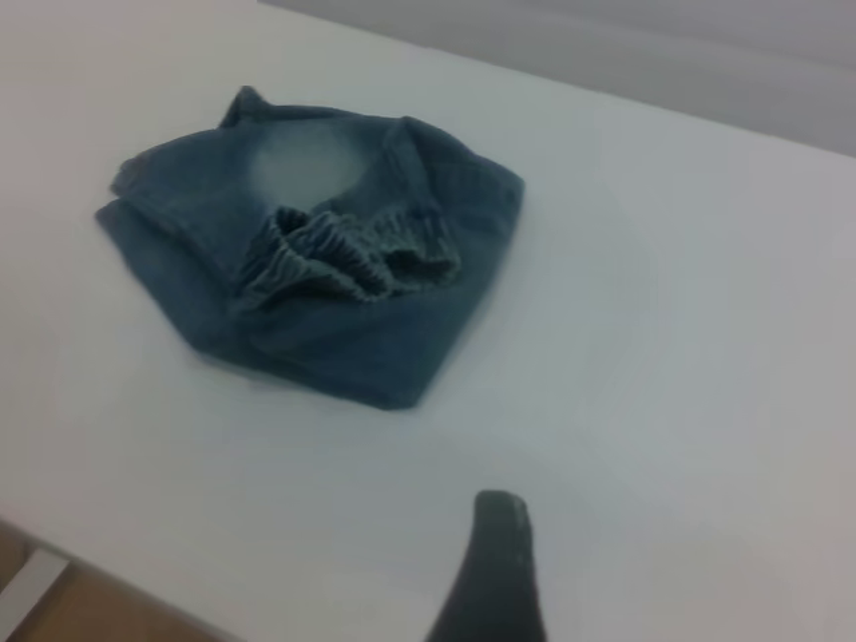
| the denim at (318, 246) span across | 30.5 centimeters |
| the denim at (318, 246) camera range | 49.5 centimeters |
